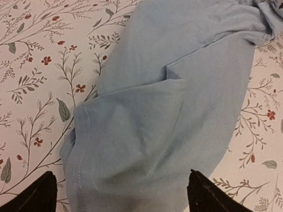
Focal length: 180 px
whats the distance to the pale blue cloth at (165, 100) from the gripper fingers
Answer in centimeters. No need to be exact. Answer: 9 cm
